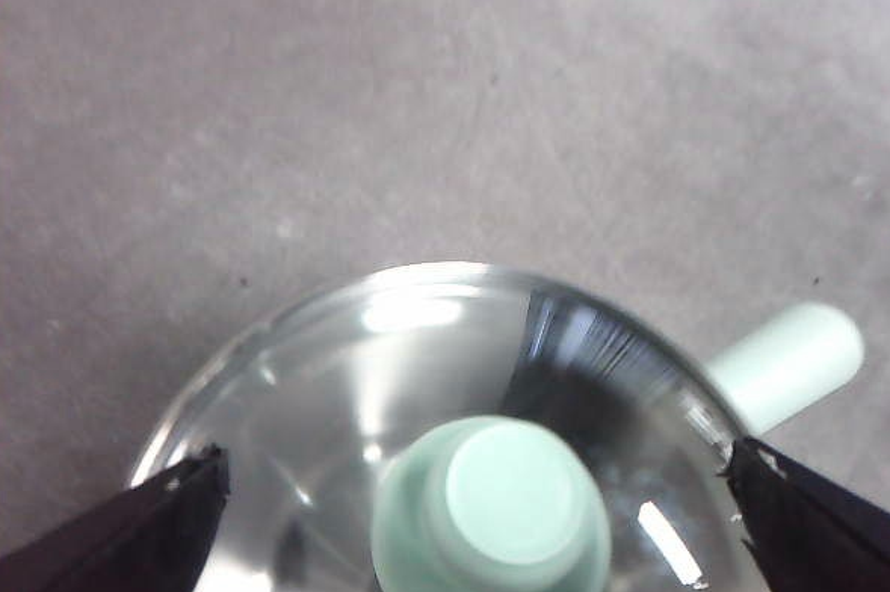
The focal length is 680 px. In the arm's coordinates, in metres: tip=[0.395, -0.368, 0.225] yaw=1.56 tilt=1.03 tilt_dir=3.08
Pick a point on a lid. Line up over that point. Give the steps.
Lid: at (334, 384)
Going straight down, the gripper lands at: (485, 468)
Offset right in the picture ≈ -0.035 m
Offset up in the picture ≈ 0.037 m
Picture right, in the arm's axes = (cos(yaw), sin(yaw)) = (cos(1.56), sin(1.56)) = (0.011, 1.000)
Picture up, in the arm's axes = (-sin(yaw), cos(yaw)) = (-1.000, 0.011)
Move = offset right · picture right + offset up · picture up = -0.035 · (0.011, 1.000) + 0.037 · (-1.000, 0.011) = (-0.037, -0.035) m
Goal = tip + move = (0.395, -0.368) + (-0.037, -0.035) = (0.358, -0.403) m
Distance to move = √((-0.037)² + (-0.035)²) = 0.051 m
Lined up already (within 0.02 m)? 0.051 ≥ 0.02, so no
